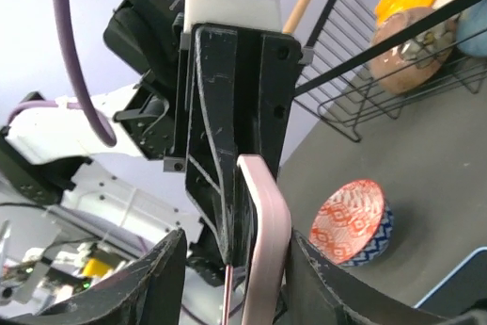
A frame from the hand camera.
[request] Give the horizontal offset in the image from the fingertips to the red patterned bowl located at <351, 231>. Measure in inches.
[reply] Approximately 5.7 inches right.
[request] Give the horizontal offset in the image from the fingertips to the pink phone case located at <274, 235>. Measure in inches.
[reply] Approximately 0.5 inches right.
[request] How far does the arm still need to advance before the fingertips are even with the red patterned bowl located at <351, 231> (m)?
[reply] 0.189 metres or so.
